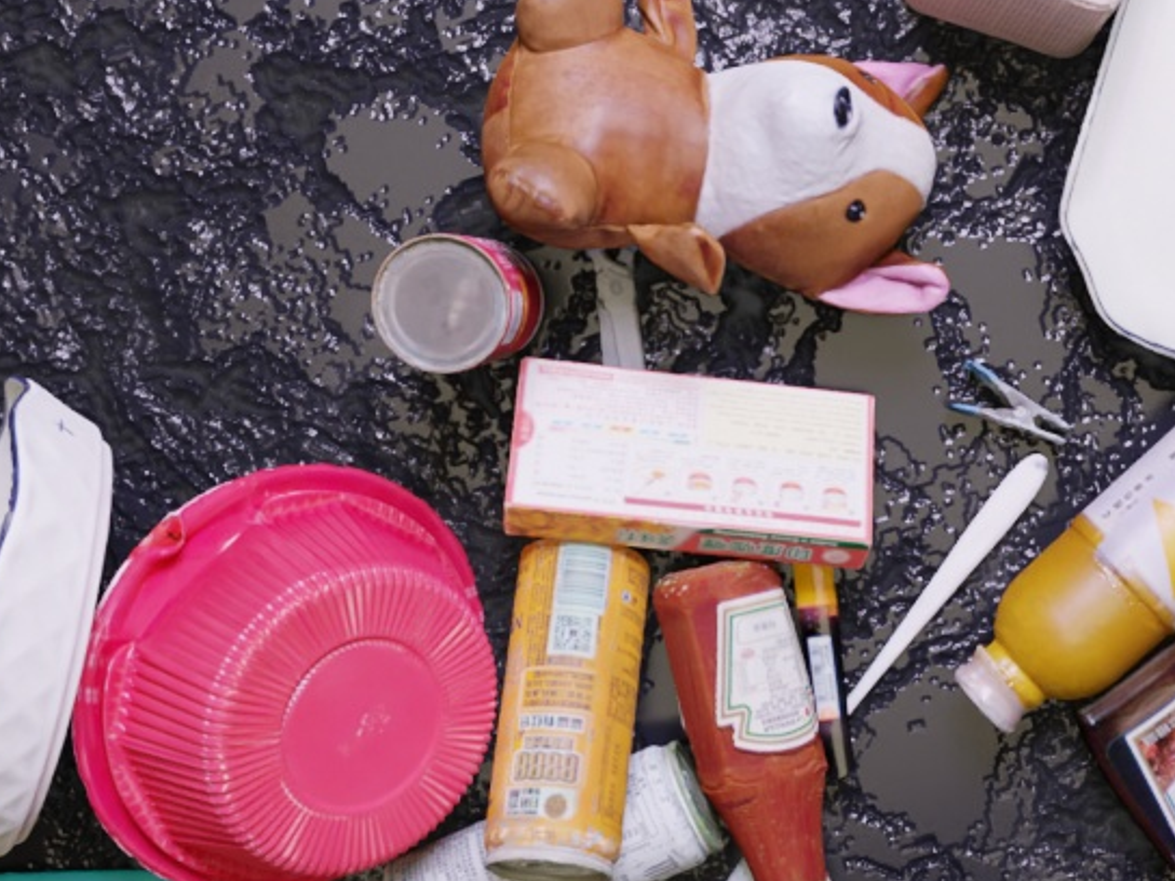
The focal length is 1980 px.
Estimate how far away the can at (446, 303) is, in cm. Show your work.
Opposite edges: (370, 301), (544, 301)
True size ≈ 7.2 cm
Apparent size = 544 - 370 = 174 px
Distance = focal length * true size / apparent size = 1980 * 7.2 / 174 = 81.9 cm
